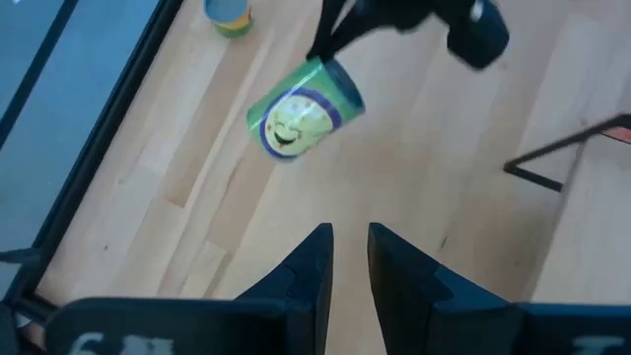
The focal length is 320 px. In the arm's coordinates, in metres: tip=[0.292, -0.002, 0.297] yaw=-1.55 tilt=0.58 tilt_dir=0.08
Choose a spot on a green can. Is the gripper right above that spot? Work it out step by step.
Green can: at (314, 103)
Where the gripper would land: (336, 250)
Offset right in the image: about -0.018 m
Offset up in the image: about 0.109 m
Image right, in the arm's axes = (cos(yaw), sin(yaw)) = (cos(-1.55), sin(-1.55)) = (0.021, -1.000)
Image up, in the arm's axes = (-sin(yaw), cos(yaw)) = (1.000, 0.021)
Move = offset right * image right + offset up * image up = -0.018 * (0.021, -1.000) + 0.109 * (1.000, 0.021) = (0.109, 0.020) m
Goal = tip + move = (0.292, -0.002) + (0.109, 0.020) = (0.401, 0.018) m
Distance to move = sqrt(0.109^2 + 0.020^2) = 0.111 m
Lined up (within 0.02 m)? 0.111 >= 0.02, so no
